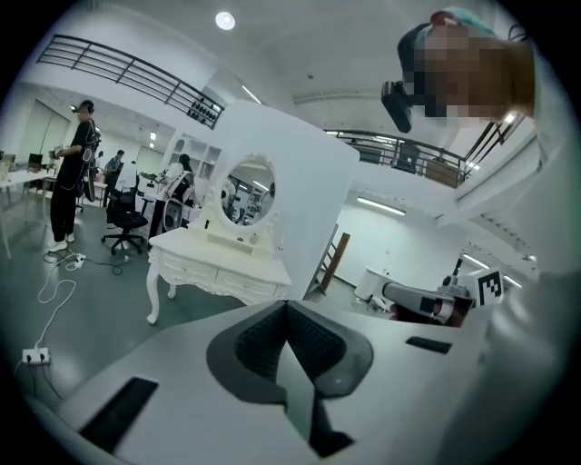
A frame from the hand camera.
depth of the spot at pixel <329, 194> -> About 127 centimetres.
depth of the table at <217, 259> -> About 83 centimetres.
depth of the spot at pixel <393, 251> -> About 304 centimetres.
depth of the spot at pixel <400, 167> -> About 223 centimetres.
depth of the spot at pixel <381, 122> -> About 387 centimetres.
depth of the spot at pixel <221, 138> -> About 245 centimetres.
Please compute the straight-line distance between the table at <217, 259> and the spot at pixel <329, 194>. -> About 110 centimetres.
